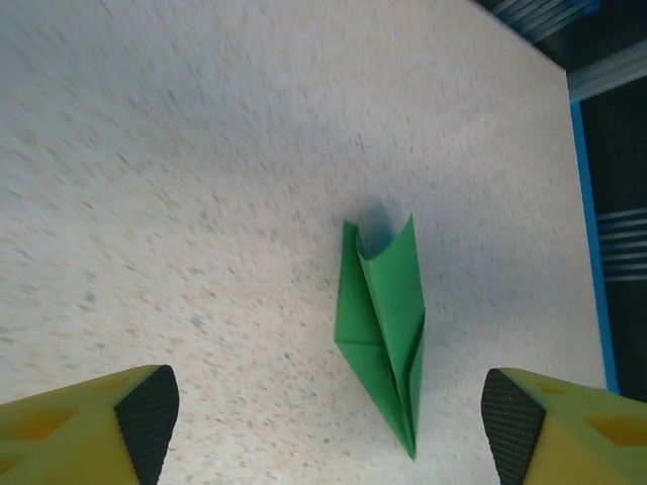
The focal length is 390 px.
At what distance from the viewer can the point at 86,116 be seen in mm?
235

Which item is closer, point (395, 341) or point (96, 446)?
point (96, 446)

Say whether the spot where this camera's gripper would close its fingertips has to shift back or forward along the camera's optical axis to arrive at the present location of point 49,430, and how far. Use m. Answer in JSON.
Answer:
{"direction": "back", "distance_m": 0.022}

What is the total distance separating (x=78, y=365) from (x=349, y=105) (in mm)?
294

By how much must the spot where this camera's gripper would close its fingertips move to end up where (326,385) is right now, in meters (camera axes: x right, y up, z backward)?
(0.001, -0.078, -0.214)

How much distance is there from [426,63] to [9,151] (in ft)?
1.331

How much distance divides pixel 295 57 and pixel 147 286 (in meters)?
0.226

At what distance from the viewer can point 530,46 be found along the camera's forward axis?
0.629 m

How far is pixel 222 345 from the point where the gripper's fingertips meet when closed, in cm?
18.7

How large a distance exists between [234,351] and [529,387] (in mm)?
221

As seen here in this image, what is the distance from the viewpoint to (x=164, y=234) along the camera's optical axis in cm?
25.2

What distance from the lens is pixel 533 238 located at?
538 millimetres

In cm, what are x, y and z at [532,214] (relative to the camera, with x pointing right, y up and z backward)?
(29.3, 3.8, -54.8)

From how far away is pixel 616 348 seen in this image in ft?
2.185

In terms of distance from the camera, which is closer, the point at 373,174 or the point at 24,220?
the point at 24,220

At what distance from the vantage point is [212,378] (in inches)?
10.09

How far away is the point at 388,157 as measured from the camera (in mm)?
388

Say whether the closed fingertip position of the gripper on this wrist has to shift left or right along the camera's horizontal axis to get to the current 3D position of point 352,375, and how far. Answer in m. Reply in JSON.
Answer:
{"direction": "right", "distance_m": 0.022}

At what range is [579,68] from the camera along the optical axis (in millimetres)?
711

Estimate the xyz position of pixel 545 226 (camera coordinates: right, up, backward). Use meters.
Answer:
(0.321, 0.022, -0.566)

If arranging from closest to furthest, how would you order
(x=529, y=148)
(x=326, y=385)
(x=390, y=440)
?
(x=326, y=385), (x=390, y=440), (x=529, y=148)

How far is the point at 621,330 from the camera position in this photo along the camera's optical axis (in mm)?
661

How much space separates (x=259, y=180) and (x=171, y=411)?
0.225 m

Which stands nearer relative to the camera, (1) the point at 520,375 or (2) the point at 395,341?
(1) the point at 520,375

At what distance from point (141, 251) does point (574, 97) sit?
2.680 feet

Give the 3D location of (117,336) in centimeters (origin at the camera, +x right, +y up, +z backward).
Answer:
(-12.0, -5.5, -22.8)

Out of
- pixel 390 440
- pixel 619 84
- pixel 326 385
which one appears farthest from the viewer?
pixel 619 84
